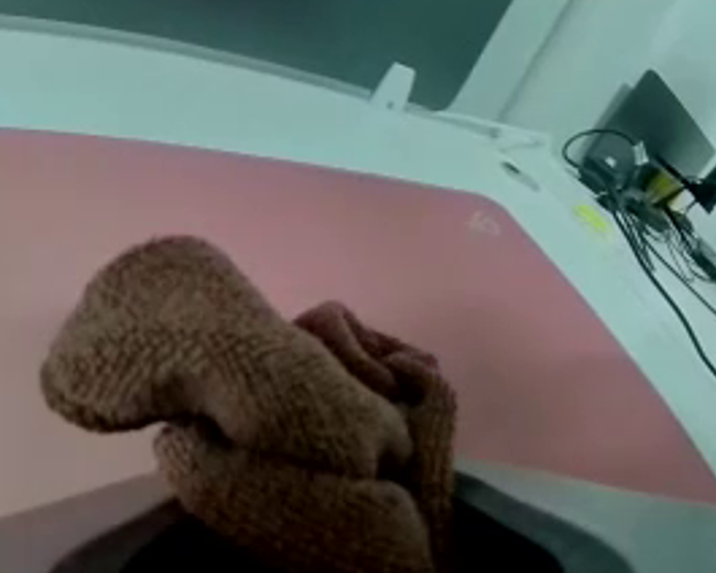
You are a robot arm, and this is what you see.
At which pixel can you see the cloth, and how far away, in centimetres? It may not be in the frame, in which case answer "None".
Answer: 258,401, 6.4 centimetres
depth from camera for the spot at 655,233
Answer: 72.9 centimetres.
